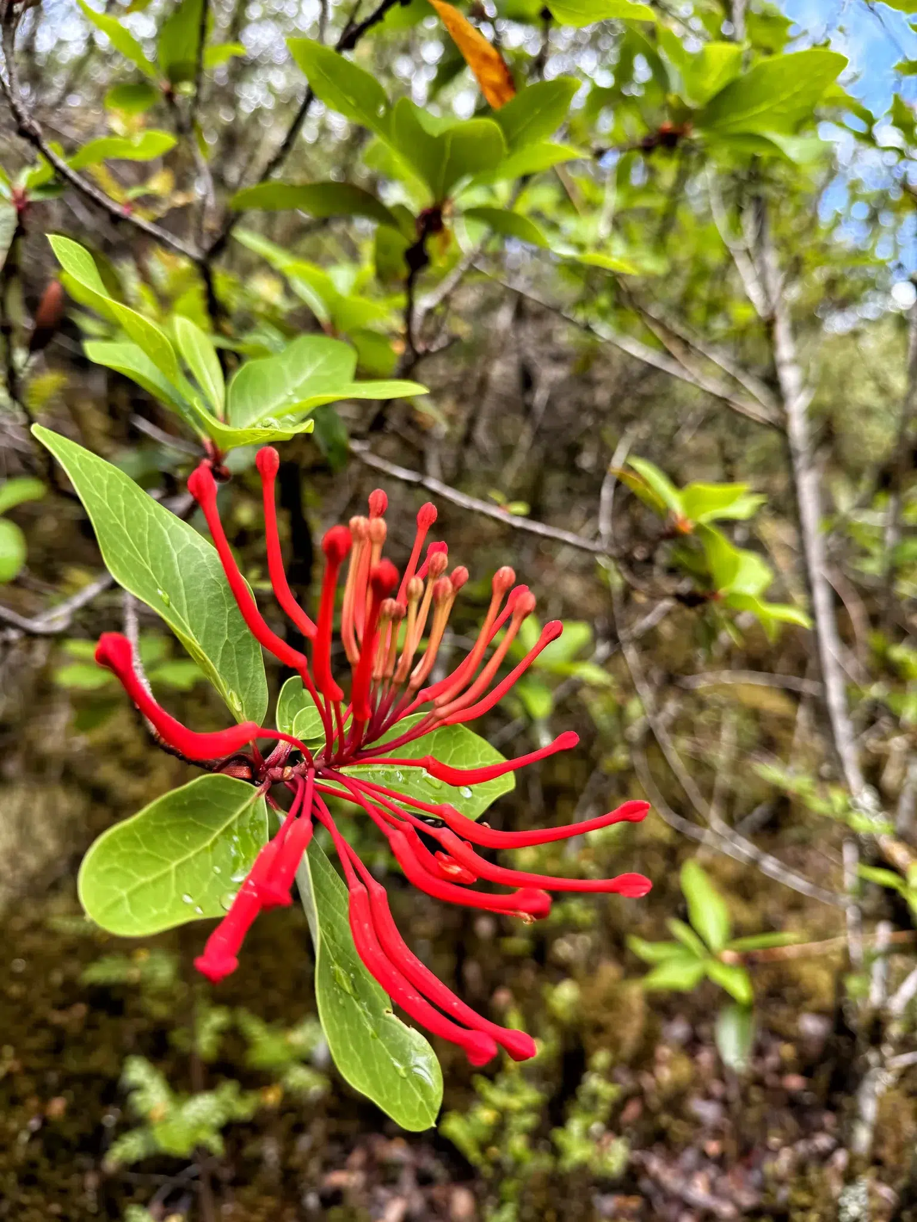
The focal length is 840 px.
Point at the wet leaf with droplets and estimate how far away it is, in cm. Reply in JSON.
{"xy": [365, 1011], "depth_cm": 12.4}
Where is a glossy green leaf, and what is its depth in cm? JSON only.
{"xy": [169, 573], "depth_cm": 12.4}
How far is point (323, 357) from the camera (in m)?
0.17
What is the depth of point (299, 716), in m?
0.14
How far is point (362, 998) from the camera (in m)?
0.12
